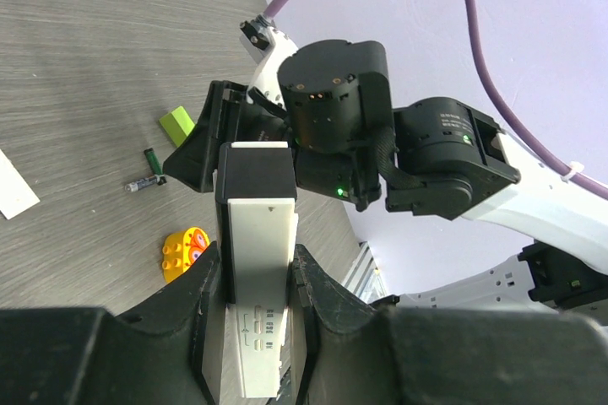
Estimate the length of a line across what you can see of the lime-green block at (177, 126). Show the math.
Real size ~ 3.3 cm
Opposite edges: (167, 133), (190, 118)
Apparent size = sqrt((190 - 167)**2 + (133 - 118)**2) = 27 px
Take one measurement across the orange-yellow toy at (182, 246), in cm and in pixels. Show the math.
Real size ~ 5.6 cm
Opposite edges: (163, 269), (199, 229)
Apparent size = sqrt((199 - 163)**2 + (269 - 229)**2) = 54 px
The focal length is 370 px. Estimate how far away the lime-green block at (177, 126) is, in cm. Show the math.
Depth = focal length * real size / apparent size = 370 * 3.3 / 27 = 45.2 cm
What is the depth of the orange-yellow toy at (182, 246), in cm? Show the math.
Depth = focal length * real size / apparent size = 370 * 5.6 / 54 = 38.4 cm
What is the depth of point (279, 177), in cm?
10.7
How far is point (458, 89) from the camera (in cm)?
69.3
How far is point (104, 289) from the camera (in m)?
0.329
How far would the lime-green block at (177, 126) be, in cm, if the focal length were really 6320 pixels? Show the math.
Depth = focal length * real size / apparent size = 6320 * 3.3 / 27 = 772.4 cm
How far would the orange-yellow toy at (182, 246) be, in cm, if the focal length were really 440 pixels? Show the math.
Depth = focal length * real size / apparent size = 440 * 5.6 / 54 = 45.6 cm
